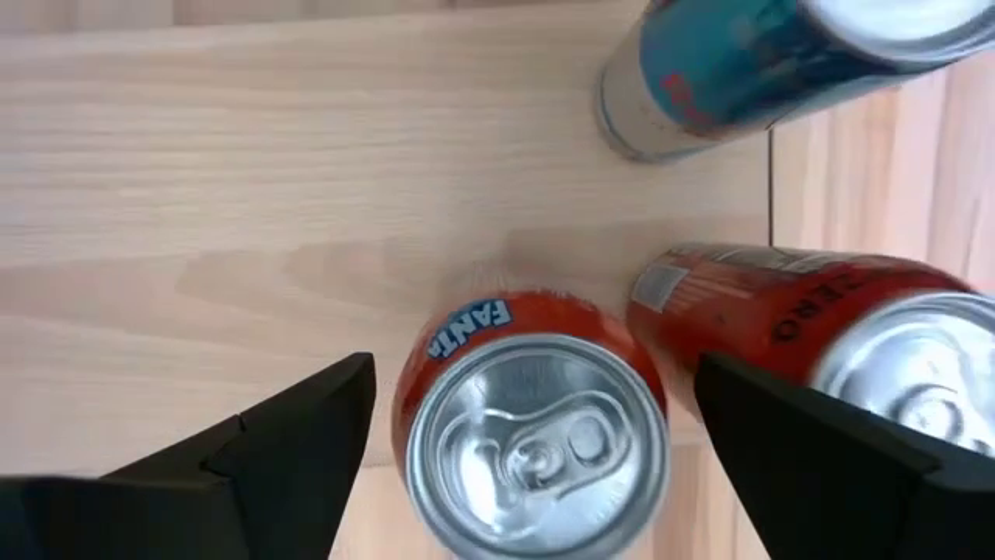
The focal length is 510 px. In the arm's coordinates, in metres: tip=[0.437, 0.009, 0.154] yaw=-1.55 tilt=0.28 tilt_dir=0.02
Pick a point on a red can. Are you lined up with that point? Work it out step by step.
Red can: at (530, 427)
Where the gripper would land: (543, 367)
Error right in the image ≈ -0.004 m
Error up in the image ≈ -0.007 m
Image right, in the arm's axes = (cos(yaw), sin(yaw)) = (cos(-1.55), sin(-1.55)) = (0.021, -1.000)
Image up, in the arm's axes = (-sin(yaw), cos(yaw)) = (1.000, 0.021)
Move = error right * image right + error up * image up = -0.004 * (0.021, -1.000) + (-0.007) * (1.000, 0.021) = (-0.007, 0.004) m
Target = tip + move = (0.437, 0.009) + (-0.007, 0.004) = (0.430, 0.013) m
Distance to move = sqrt((-0.007)^2 + 0.004^2) = 0.008 m
Lined up (within 0.02 m)? 0.008 < 0.02, so yes
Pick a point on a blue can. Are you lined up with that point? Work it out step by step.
Blue can: at (723, 67)
Where the gripper would land: (543, 367)
Error right in the image ≈ 0.042 m
Error up in the image ≈ 0.067 m
Image right, in the arm's axes = (cos(yaw), sin(yaw)) = (cos(-1.55), sin(-1.55)) = (0.021, -1.000)
Image up, in the arm's axes = (-sin(yaw), cos(yaw)) = (1.000, 0.021)
Move = error right * image right + error up * image up = 0.042 * (0.021, -1.000) + 0.067 * (1.000, 0.021) = (0.068, -0.041) m
Target = tip + move = (0.437, 0.009) + (0.068, -0.041) = (0.505, -0.032) m
Distance to move = sqrt(0.068^2 + (-0.041)^2) = 0.079 m
Lined up (within 0.02 m)? 0.079 >= 0.02, so no
